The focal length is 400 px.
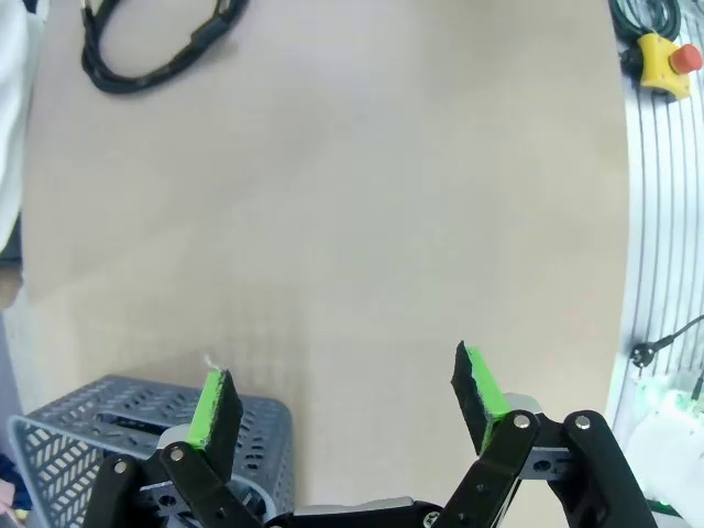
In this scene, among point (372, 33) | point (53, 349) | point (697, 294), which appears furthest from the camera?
point (697, 294)

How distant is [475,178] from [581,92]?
13.4 centimetres

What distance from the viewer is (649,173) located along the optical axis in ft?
1.407

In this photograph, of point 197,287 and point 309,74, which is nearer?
point 309,74

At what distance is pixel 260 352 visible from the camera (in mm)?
322

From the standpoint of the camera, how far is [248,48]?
11.45 inches

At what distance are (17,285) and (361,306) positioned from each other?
1.222 feet

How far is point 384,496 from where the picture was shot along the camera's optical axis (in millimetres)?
339

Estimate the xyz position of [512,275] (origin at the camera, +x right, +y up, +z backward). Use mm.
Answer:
(130, -5, -309)

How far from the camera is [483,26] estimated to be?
0.283 metres

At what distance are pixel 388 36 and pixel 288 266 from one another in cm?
20.6

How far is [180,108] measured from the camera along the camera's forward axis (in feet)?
0.979

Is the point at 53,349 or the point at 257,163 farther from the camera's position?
the point at 53,349

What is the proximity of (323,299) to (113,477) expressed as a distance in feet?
0.790

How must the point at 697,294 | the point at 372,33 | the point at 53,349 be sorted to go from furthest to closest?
the point at 697,294, the point at 53,349, the point at 372,33

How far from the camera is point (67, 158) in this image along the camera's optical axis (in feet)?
1.001

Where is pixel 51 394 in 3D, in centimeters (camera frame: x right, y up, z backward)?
(-33.5, -13.8, -33.7)

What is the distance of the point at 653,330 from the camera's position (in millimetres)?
455

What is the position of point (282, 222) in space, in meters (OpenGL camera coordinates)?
(-0.056, 0.037, -0.309)

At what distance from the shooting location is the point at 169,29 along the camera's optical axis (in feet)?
0.947

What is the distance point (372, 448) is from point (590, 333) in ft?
0.728

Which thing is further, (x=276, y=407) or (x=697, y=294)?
(x=697, y=294)

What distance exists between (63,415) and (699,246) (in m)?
0.779
